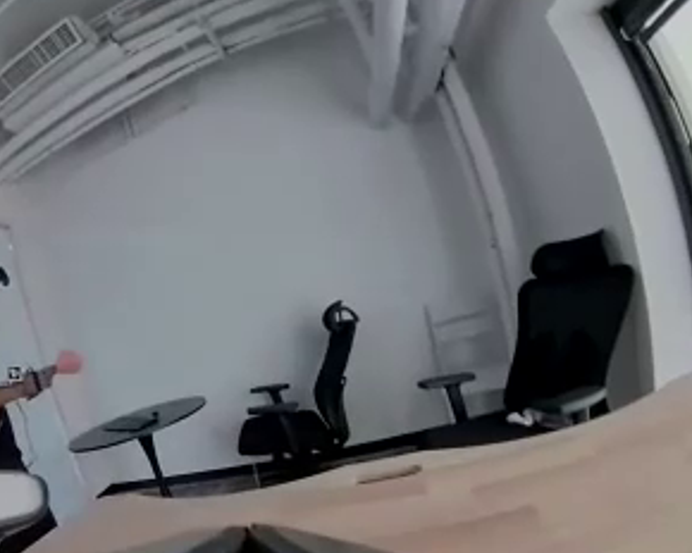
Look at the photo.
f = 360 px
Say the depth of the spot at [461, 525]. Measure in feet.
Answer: 1.3
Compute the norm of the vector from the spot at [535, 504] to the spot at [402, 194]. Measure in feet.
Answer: 6.9
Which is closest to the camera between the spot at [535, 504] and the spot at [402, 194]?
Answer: spot at [535, 504]
